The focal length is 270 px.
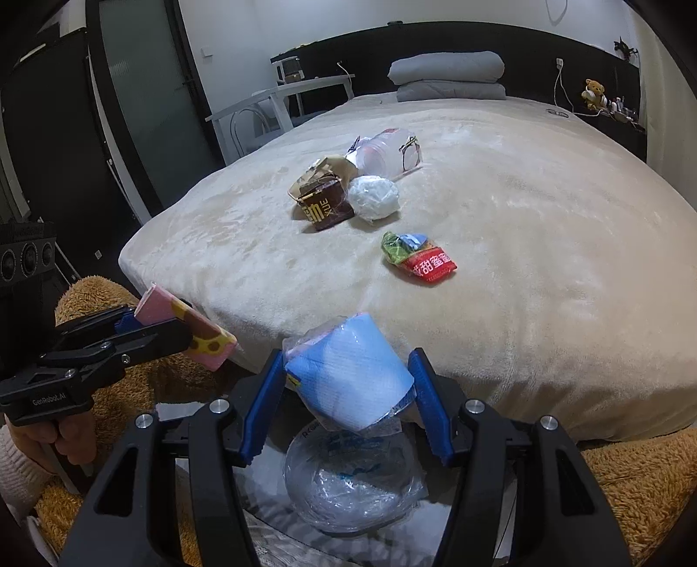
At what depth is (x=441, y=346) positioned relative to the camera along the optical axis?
0.196 meters

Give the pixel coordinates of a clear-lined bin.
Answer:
[353,489]

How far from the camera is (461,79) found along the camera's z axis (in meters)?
1.023

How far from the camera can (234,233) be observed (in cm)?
37.9

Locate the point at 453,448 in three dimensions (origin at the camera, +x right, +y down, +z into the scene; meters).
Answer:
(0.031, 0.045, 0.061)

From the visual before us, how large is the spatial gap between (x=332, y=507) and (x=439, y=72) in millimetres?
1847

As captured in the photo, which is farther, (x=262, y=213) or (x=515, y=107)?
(x=515, y=107)

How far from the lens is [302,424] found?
614 mm

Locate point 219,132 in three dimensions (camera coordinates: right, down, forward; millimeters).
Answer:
(-767, -960, 1298)

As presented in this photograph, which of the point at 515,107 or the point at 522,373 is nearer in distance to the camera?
the point at 522,373

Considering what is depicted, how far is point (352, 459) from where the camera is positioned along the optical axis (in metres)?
0.515

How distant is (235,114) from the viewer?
1366 mm

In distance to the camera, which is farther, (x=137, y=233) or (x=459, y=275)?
(x=137, y=233)

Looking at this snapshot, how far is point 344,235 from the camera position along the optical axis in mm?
306

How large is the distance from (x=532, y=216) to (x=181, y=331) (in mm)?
357

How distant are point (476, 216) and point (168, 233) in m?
0.552

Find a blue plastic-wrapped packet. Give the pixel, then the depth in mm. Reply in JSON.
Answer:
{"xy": [349, 375], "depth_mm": 99}

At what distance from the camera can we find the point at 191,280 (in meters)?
0.331

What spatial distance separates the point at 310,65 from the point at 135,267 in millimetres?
2144
